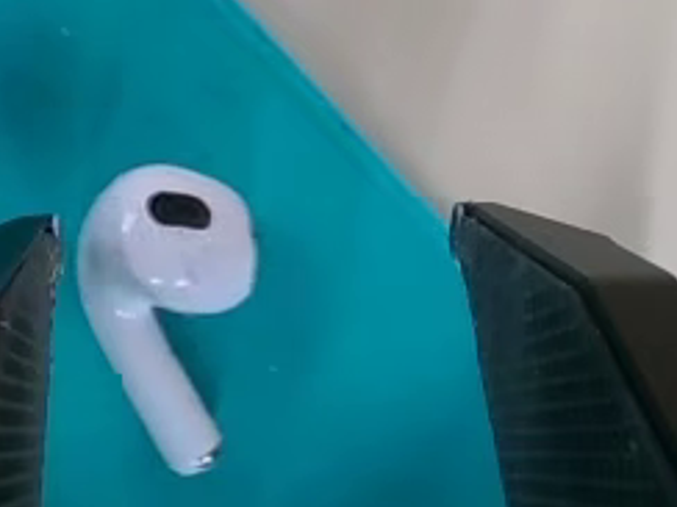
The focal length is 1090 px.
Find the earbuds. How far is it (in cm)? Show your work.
Pixel: (156, 261)
Edges: (136, 412), (185, 171)
Size in pixels = sqrt((185 - 136)**2 + (412 - 171)**2) = 246 px
Real size ~ 3.3 cm
Distance = focal length * real size / size in pixels = 1090 * 3.3 / 246 = 14.6 cm
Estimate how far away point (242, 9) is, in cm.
15.9
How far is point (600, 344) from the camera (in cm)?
7.0
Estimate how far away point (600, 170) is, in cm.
18.0
